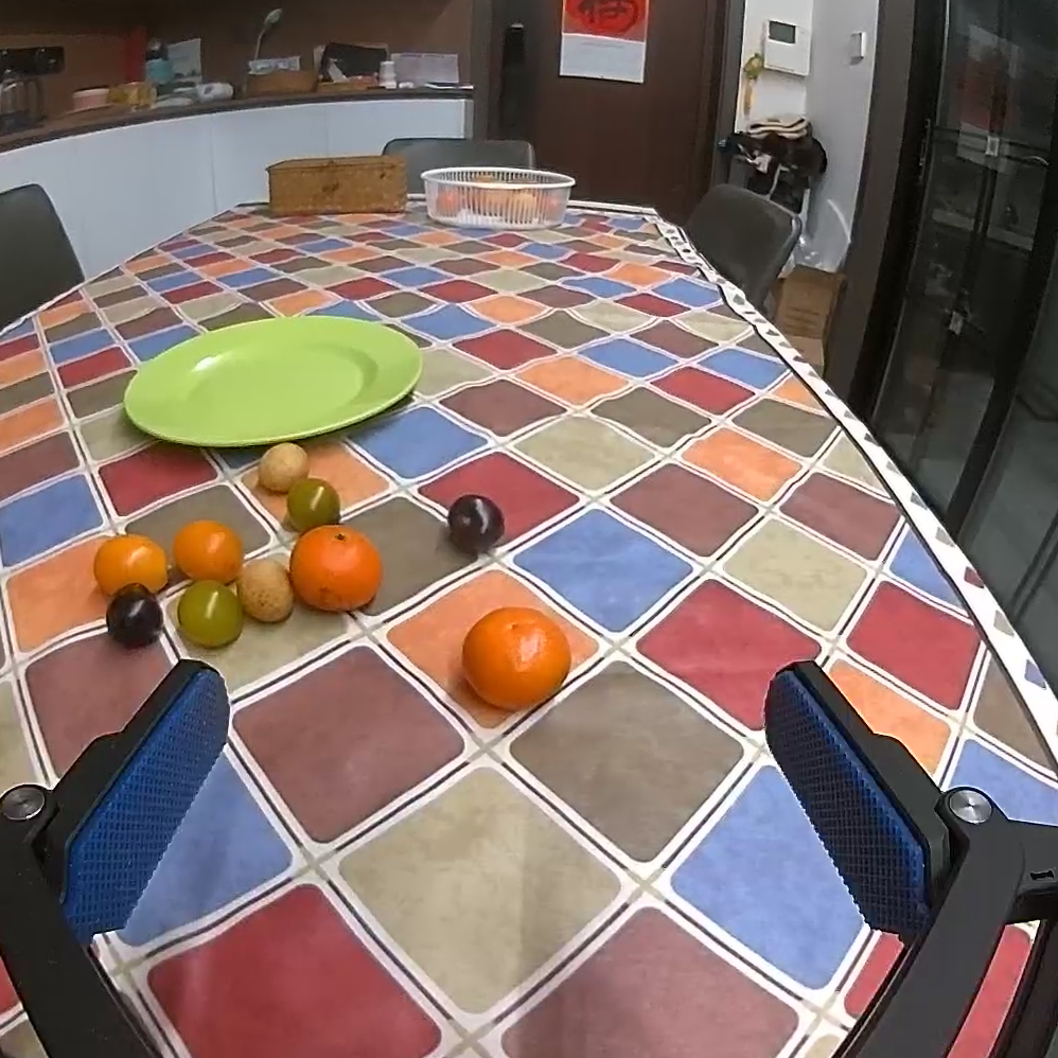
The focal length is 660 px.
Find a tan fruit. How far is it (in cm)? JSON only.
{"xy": [266, 593], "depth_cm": 25.7}
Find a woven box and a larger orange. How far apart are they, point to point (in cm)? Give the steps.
Woven box: at (360, 181), depth ≈ 106.5 cm
Larger orange: at (514, 650), depth ≈ 22.6 cm
Difference across the image ≈ 62.6 cm
Depth difference = 106.5 − 22.6 = 83.9 cm
Total distance = √(difference across the image² + depth difference²) = √(62.6² + 83.9²) = 104.7 cm
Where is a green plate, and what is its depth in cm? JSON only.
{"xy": [261, 383], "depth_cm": 45.9}
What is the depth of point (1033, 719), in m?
0.21
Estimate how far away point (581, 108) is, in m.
2.25
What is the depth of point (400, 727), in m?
0.23
